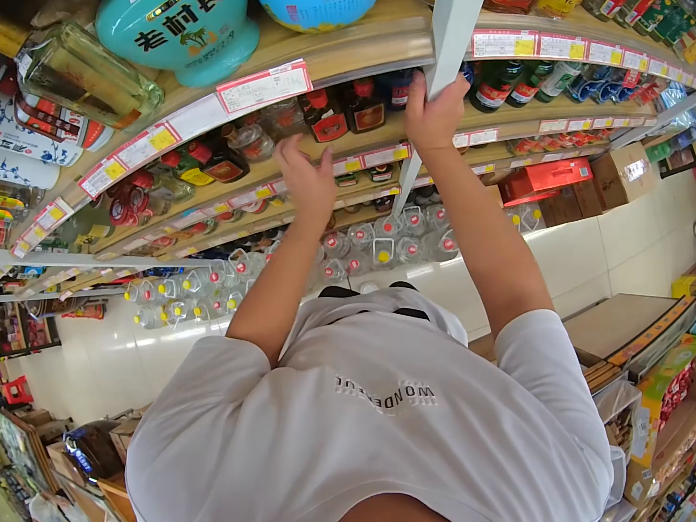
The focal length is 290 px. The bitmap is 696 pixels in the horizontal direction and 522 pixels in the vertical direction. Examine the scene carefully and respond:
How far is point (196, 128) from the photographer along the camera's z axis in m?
0.262

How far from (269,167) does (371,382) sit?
43.9cm

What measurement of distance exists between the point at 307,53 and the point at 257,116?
0.326 metres

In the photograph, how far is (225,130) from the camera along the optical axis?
41.4 cm

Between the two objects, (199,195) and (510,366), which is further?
(199,195)

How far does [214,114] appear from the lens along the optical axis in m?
0.255

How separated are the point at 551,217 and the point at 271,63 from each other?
164.6 centimetres

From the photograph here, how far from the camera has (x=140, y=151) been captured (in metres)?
0.263

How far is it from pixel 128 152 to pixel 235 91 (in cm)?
15.4

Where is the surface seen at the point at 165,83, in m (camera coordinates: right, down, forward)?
(-0.211, -0.205, 0.243)

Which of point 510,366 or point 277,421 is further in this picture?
point 510,366

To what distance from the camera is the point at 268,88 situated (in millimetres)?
246

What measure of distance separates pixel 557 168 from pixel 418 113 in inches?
35.23

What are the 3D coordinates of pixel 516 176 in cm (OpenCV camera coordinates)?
(67.7, -33.3, 100.1)

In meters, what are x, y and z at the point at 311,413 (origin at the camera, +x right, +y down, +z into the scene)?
(-0.030, 0.125, 0.216)

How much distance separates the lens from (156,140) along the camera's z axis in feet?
0.844

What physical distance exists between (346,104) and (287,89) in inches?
9.24

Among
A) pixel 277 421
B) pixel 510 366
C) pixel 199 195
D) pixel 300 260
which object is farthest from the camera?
pixel 199 195

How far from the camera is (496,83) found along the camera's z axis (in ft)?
1.304

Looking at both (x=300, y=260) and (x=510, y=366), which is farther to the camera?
(x=300, y=260)

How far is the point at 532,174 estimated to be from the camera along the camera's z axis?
2.837 feet

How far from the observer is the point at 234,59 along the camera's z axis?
21.8cm

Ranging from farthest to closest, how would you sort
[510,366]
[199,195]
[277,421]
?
[199,195], [510,366], [277,421]
